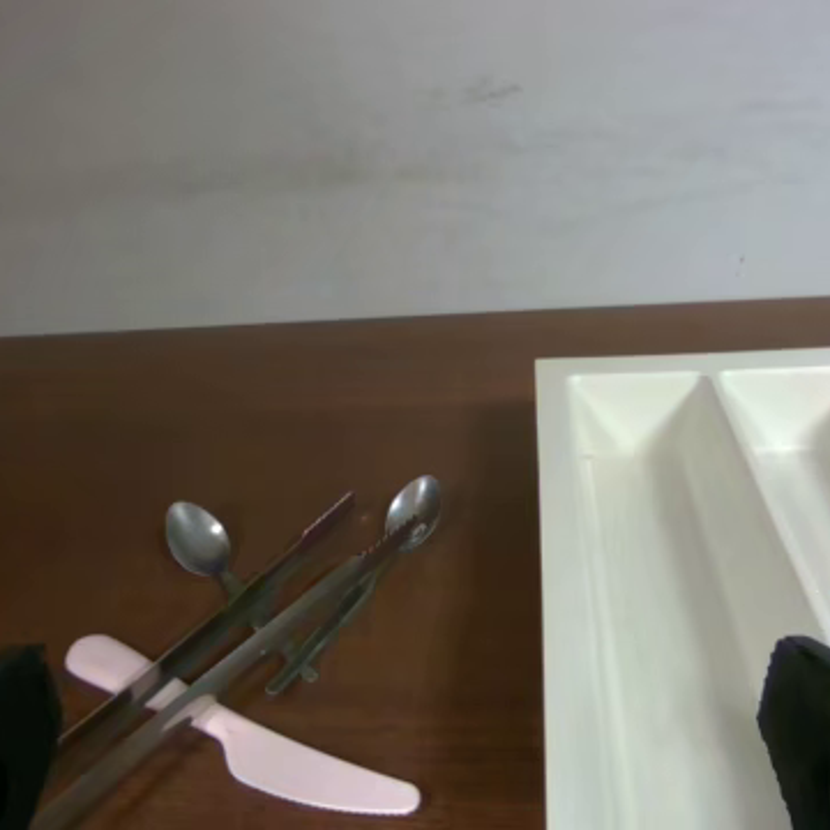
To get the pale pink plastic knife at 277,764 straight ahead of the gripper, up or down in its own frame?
down

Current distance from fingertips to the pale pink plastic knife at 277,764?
8.1 inches

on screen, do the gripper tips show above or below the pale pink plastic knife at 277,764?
above

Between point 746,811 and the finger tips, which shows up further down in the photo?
point 746,811

